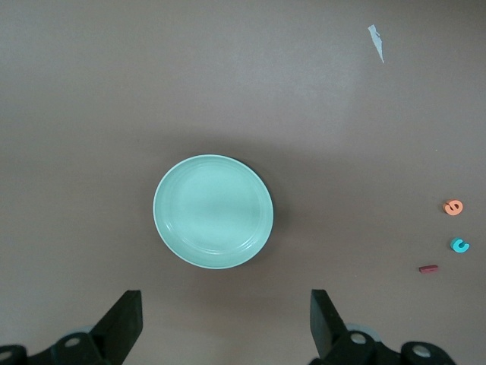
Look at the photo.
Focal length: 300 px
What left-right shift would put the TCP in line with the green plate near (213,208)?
4.3 cm left
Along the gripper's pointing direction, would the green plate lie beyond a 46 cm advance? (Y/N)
N
